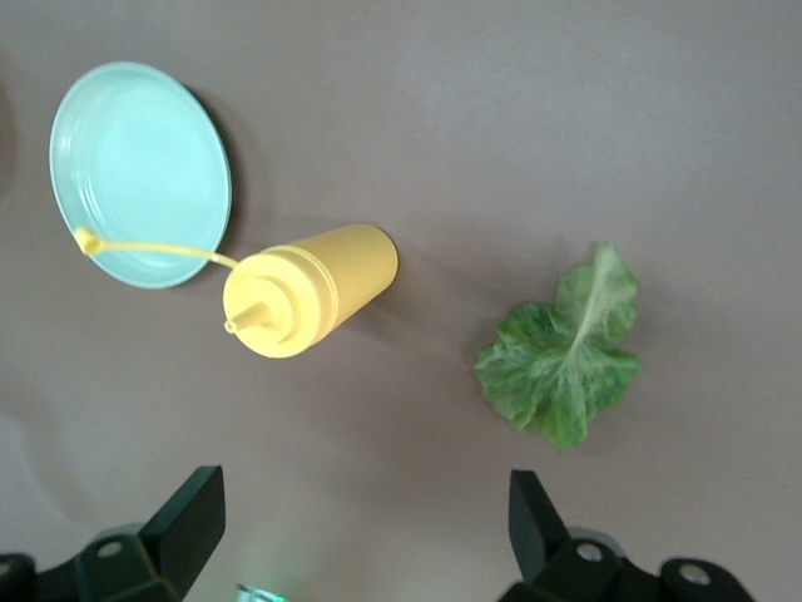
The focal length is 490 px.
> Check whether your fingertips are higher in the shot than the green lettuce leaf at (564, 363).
no
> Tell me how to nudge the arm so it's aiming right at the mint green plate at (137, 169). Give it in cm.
left: 24.3 and up: 15.2
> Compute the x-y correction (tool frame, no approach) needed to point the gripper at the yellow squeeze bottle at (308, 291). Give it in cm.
left: 4.0 and up: 5.4
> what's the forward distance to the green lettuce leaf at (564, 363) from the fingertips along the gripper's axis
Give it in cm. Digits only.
21.7
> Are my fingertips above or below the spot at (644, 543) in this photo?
above
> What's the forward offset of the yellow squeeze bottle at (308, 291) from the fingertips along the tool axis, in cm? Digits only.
10.8
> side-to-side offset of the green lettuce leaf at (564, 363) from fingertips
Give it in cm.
right: 13.9
